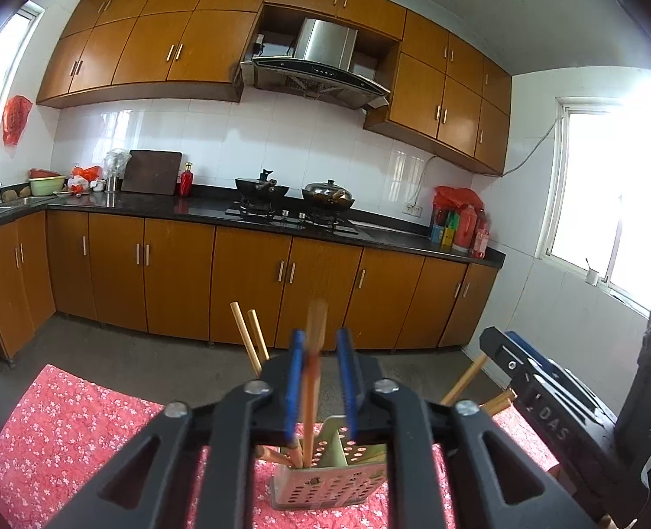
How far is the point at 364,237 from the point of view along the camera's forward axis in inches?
57.09

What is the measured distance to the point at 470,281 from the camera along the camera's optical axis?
1.687 m

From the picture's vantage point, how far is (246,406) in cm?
6.9

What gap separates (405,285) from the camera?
1562mm

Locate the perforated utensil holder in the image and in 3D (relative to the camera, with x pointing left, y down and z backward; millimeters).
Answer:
(328,477), at (-4, 206, -197)

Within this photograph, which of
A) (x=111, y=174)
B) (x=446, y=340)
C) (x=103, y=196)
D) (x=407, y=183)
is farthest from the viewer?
(x=407, y=183)

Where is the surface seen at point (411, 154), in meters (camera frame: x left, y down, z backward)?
(-0.677, -0.872, -1.903)

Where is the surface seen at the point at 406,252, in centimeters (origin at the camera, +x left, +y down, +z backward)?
(-46.6, -7.3, -148.8)

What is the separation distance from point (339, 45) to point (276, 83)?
48.1cm

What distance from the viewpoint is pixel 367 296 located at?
4.997 ft

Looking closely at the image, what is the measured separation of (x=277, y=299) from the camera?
1395 millimetres

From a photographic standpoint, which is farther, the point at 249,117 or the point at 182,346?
the point at 249,117

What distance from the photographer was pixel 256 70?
118.4cm

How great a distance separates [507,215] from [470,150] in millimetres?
586

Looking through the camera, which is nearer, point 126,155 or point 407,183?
point 126,155

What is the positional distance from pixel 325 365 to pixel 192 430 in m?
1.564

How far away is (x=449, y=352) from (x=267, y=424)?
7.296 feet

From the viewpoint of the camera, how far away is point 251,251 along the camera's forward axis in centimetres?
127.6

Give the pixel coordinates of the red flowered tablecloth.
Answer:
[75,427]
